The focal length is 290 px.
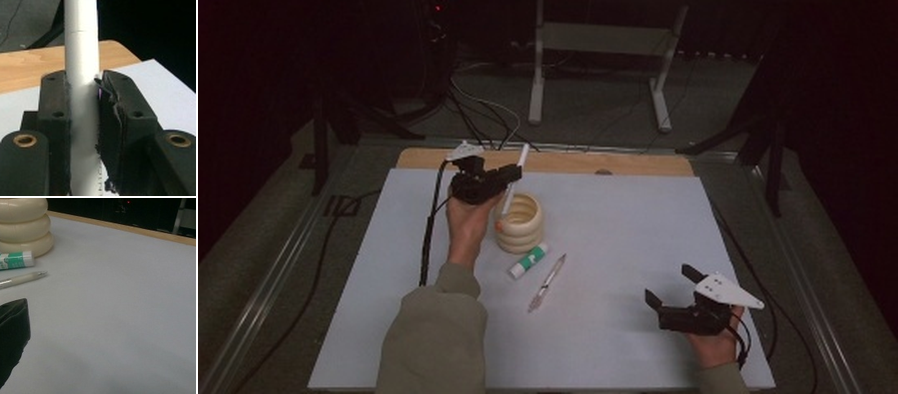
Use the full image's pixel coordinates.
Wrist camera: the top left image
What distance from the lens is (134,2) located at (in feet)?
3.967

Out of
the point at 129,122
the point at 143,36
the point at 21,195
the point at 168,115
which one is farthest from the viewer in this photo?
the point at 143,36

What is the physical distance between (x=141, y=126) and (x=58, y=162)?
0.024 m

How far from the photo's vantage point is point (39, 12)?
1946mm

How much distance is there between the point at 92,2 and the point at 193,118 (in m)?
0.407

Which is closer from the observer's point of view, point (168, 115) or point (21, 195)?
point (21, 195)

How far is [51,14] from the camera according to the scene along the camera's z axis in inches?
79.33

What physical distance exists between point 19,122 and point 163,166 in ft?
0.887

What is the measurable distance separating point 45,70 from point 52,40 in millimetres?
1089

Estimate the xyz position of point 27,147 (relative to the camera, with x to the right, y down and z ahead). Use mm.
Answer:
(-17, 12, 67)

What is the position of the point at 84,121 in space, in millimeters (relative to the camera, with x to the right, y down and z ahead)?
(-5, 8, 101)

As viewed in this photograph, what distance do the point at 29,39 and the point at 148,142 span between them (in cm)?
166.7

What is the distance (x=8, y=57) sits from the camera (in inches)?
16.90

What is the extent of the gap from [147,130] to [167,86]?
1.545 feet

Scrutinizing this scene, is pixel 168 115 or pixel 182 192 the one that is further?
pixel 168 115

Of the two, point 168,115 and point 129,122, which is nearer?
point 129,122

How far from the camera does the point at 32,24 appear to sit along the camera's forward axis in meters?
1.783

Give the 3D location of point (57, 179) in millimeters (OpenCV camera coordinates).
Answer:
(-11, 22, 78)

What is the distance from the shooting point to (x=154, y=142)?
0.242 ft

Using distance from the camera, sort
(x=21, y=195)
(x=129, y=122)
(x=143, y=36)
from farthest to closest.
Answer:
1. (x=143, y=36)
2. (x=129, y=122)
3. (x=21, y=195)

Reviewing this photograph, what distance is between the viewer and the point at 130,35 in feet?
4.081

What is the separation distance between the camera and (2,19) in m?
1.679

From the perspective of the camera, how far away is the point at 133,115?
0.080 metres
